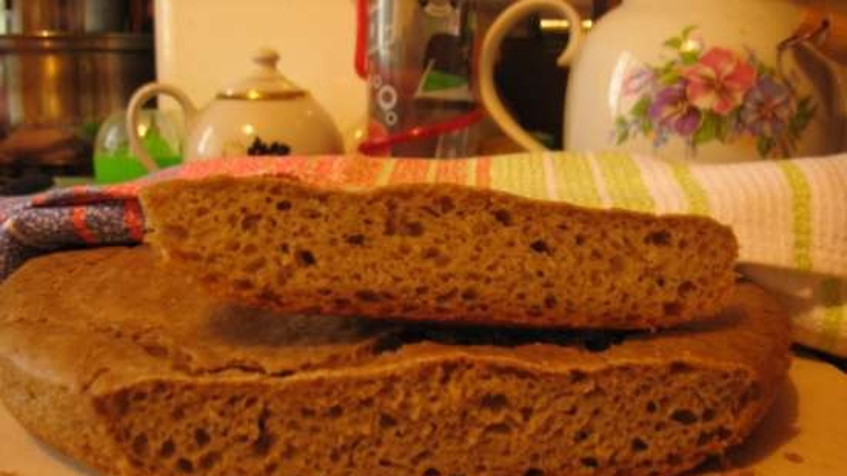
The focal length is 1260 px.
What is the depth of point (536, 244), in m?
0.46
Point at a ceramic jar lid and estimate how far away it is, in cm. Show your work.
Pixel: (264, 82)
Edge pixels: (217, 93), (304, 90)
Size in the image = sqrt((304 - 217)^2 + (93 - 90)^2) = 87 px
Actual size ≈ 5.0 cm
Distance from the camera = focal length * actual size / size in the image = 1260 * 5.0 / 87 = 72.4 cm
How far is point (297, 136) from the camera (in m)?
0.72
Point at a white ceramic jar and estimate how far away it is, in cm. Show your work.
Pixel: (247, 117)
Edge pixels: (127, 120), (331, 119)
Size in the image = sqrt((331 - 127)^2 + (120 - 119)^2) = 204 px
Actual size ≈ 11.7 cm
Distance from the camera = focal length * actual size / size in the image = 1260 * 11.7 / 204 = 72.3 cm
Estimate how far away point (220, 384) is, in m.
0.43
